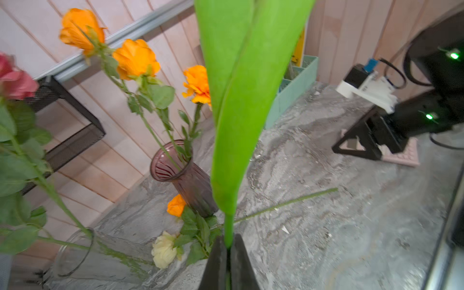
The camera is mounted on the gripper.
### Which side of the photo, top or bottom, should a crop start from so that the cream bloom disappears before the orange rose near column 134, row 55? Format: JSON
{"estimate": "bottom"}

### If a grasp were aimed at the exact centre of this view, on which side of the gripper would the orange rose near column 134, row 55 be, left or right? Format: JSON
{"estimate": "left"}

